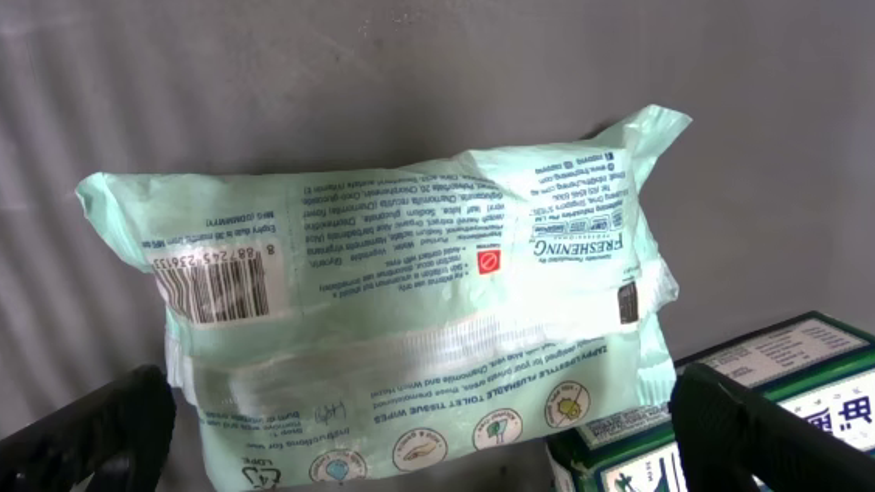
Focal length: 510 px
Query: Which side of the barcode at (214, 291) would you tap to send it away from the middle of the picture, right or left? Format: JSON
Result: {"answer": "right"}
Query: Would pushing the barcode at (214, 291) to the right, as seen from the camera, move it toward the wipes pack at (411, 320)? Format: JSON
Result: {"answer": "yes"}
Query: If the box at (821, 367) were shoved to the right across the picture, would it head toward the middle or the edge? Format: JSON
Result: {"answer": "the edge"}
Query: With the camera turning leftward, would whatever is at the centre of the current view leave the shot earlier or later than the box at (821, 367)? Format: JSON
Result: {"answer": "later"}
